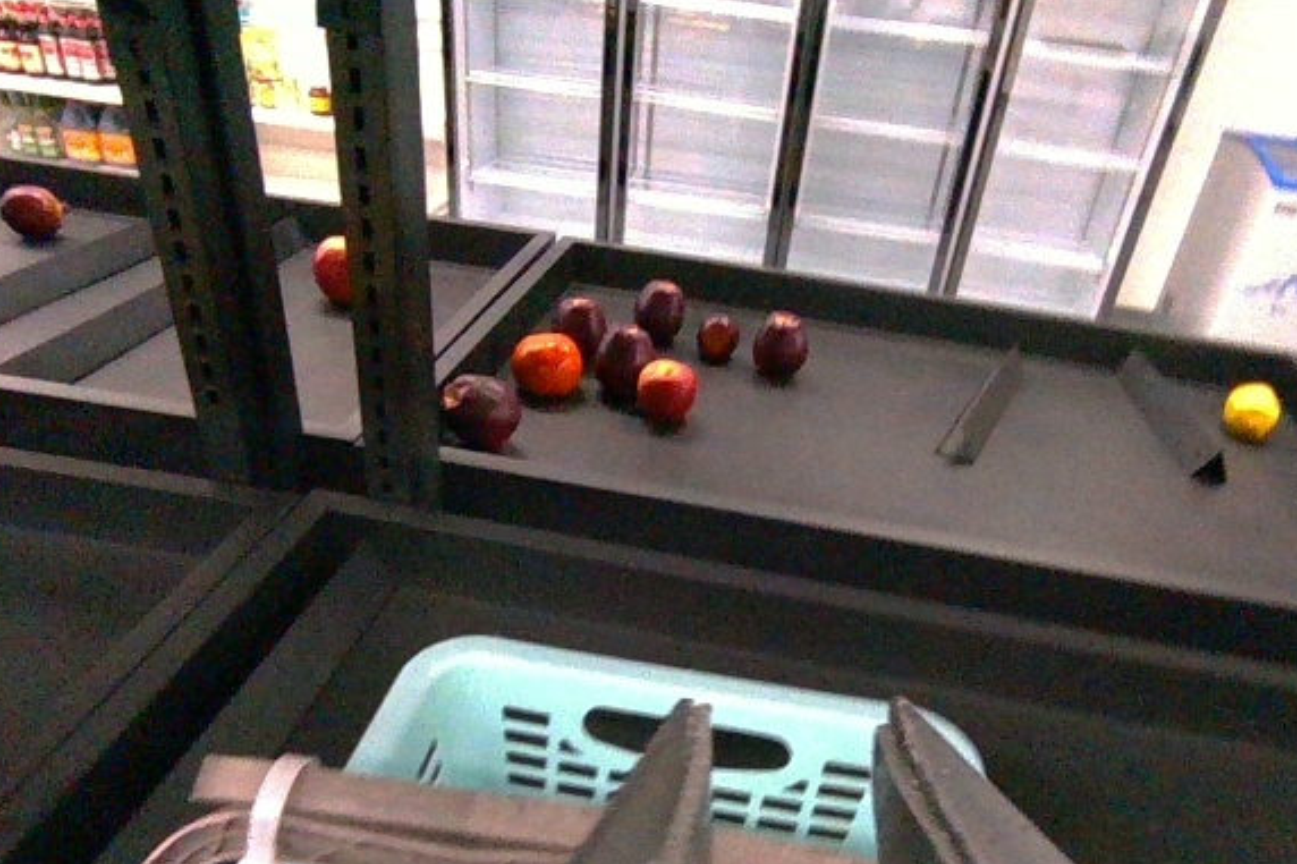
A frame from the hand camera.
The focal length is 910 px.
**Is the width of the apple at pixel (667,382) above 100 millimetres? Write 1 for yes and 0 for no.**
0

**the depth at the dark post at pixel (370,19)? A rough figure will do.**
564 millimetres.

